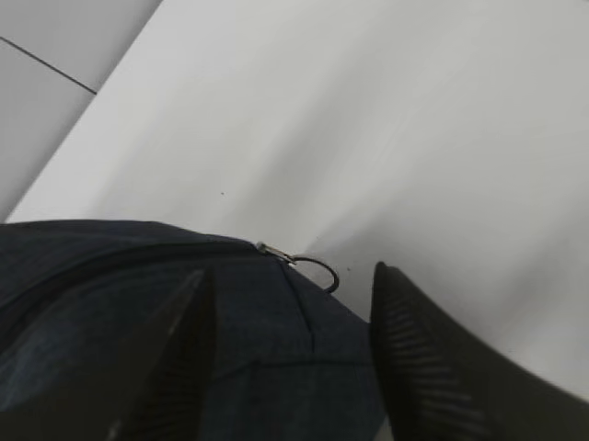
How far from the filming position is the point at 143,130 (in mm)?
573

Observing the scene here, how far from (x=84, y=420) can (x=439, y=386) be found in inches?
2.07

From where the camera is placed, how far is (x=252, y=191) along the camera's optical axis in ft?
1.302

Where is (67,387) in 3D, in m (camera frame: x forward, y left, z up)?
(0.069, 0.035, -0.028)

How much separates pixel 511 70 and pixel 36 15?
0.646 meters

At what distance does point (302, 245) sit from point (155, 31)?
0.501 metres

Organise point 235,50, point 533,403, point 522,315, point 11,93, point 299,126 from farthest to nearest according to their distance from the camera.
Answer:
point 11,93 → point 235,50 → point 299,126 → point 522,315 → point 533,403

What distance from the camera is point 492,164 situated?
27.2 centimetres

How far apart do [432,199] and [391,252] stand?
1.65 inches

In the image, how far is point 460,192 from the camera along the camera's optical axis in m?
0.277

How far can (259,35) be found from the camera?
0.496 meters

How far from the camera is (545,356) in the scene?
0.218 metres

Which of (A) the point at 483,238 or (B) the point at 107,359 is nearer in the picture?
(B) the point at 107,359

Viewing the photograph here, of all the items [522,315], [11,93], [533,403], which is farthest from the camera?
[11,93]

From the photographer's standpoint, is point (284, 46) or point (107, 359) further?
point (284, 46)

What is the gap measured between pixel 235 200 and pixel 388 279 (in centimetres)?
30.9

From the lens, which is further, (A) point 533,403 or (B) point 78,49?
(B) point 78,49

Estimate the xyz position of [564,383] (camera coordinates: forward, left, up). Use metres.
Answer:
(0.209, -0.123, -0.083)

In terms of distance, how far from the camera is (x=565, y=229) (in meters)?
0.234

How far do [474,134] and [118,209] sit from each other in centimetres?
40.5

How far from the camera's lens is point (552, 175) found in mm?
248

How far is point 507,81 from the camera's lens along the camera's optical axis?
0.288 m

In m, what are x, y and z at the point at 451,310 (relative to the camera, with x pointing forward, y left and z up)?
(0.253, -0.086, -0.060)
